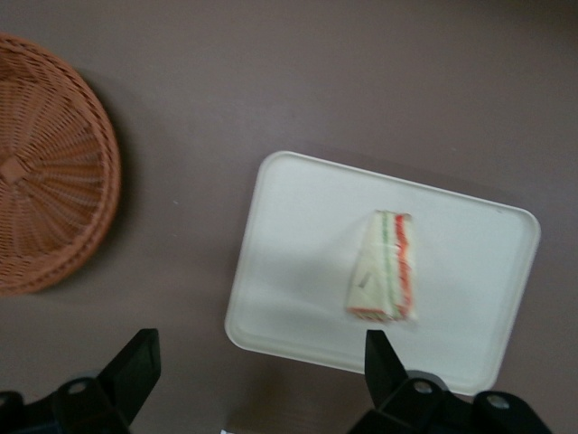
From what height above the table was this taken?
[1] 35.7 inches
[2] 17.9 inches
2
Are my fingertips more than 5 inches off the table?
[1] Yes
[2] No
1
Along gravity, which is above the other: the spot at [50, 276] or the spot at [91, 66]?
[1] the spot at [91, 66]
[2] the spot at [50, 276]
2
